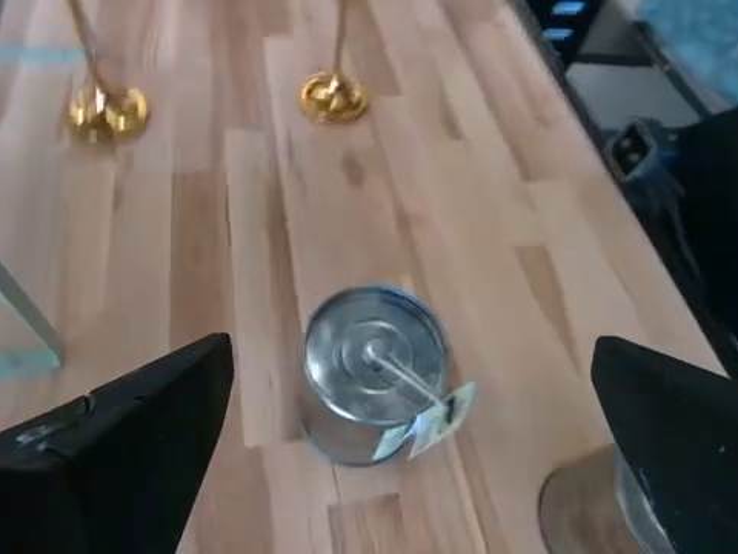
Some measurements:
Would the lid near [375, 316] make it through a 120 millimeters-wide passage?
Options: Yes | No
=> Yes
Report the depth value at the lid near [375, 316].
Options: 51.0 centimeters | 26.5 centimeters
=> 26.5 centimeters
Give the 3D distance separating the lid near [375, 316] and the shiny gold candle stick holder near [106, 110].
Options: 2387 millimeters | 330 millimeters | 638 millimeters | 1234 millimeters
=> 330 millimeters
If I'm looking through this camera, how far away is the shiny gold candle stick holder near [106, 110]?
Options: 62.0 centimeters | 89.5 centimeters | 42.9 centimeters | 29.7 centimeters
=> 42.9 centimeters
